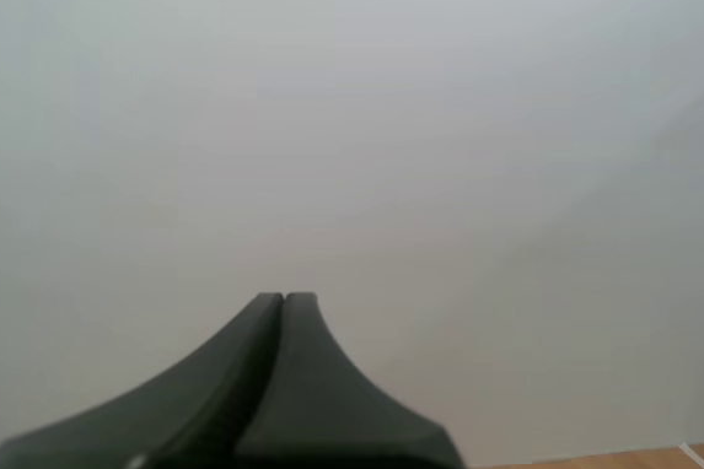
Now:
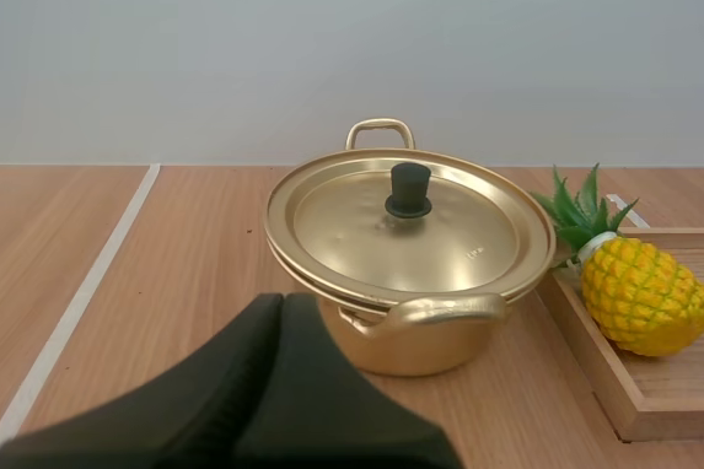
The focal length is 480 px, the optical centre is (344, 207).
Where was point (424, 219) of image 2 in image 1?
out of view
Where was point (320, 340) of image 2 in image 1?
on the gripper
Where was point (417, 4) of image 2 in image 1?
[392, 364]
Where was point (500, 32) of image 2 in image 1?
[459, 374]
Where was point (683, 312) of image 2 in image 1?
out of view
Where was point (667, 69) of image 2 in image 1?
[597, 382]
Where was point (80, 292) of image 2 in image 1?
out of view
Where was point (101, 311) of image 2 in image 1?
out of view
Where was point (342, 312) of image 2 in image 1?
out of view
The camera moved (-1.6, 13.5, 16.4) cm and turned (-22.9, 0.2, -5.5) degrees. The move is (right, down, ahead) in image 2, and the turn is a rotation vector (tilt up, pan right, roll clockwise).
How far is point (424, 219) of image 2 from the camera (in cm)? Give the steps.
Same point in image 1: out of view, so can't triangulate
Depth by eye ≈ 28.0 cm
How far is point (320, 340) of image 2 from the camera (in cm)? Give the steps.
Same point in image 1: it moves with the camera, so can't triangulate
Depth by eye ≈ 9.9 cm
